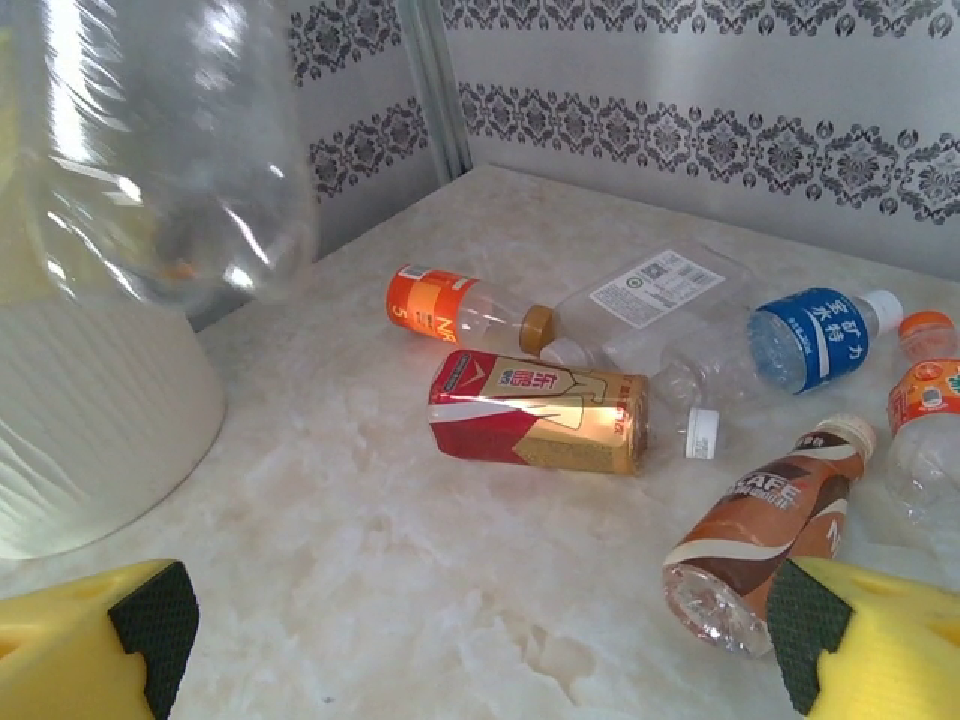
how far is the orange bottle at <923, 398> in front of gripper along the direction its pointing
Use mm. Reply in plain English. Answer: To be level with the orange bottle at <923, 398>, the gripper must still advance 213 millimetres.
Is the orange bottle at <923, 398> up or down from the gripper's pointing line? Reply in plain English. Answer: For pointing at the orange bottle at <923, 398>, the required vertical shift in gripper coordinates is down.
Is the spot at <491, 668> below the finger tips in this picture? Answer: Yes.
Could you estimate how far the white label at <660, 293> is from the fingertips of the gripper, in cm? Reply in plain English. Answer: The gap between the jaw tips and the white label at <660, 293> is about 38.5 centimetres.
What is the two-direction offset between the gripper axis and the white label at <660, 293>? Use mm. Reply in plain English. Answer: To center the white label at <660, 293> on the tool axis, the gripper moves 136 millimetres to the right and 71 millimetres down.
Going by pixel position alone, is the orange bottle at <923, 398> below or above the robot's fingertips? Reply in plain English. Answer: In the photo, the orange bottle at <923, 398> is above the robot's fingertips.
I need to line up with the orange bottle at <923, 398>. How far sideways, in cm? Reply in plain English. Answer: The side-to-side move that centers the gripper on the orange bottle at <923, 398> is 24.5 centimetres to the right.
